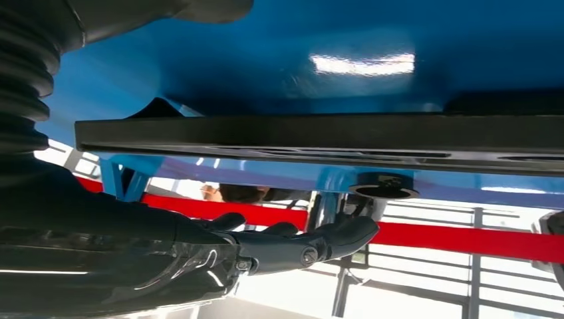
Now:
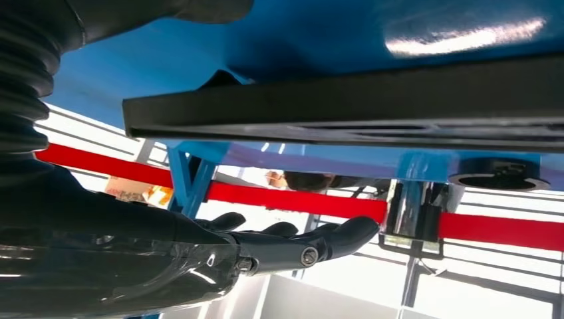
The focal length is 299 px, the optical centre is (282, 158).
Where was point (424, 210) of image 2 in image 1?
[339, 218]
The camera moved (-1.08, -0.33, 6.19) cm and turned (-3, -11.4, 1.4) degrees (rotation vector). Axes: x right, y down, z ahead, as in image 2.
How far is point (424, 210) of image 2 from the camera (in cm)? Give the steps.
Same point in image 1: (339, 218)
Lens distortion: small
Without the rotation = (339, 218) rotated by (3, 11.4, -1.4) degrees = (404, 203)
Parallax in x = 404 - 424 = -20 px
Pixels from centre = 404 - 282 = 122 px
Depth = (focal length * move right - pixels from centre * move ahead) / parallax = (299 * (-1.08) - 122 * 6.19) / (-20) = (-322.92 - 755.18) / (-20) = -1078.1 / (-20) = 53.9 cm
